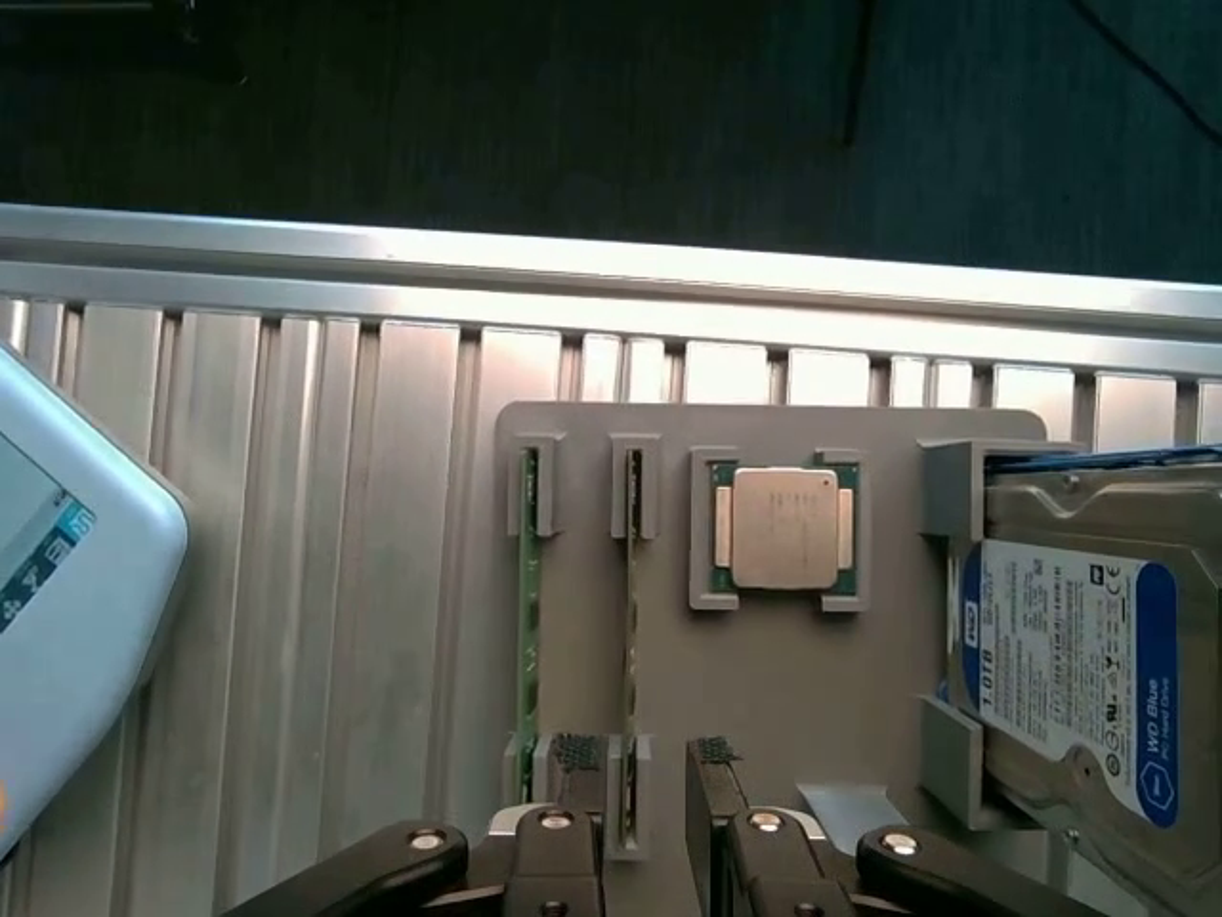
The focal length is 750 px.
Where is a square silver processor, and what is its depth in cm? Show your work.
Location: (787, 507)
Endpoints: (785, 469), (785, 589)
Apparent span = 589 - 469 = 120 px
Real span ≈ 4.3 cm
Depth = focal length * real span / apparent span = 750 * 4.3 / 120 = 26.9 cm
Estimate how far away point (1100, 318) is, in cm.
29.3
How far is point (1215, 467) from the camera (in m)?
0.156
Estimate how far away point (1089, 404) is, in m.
0.292
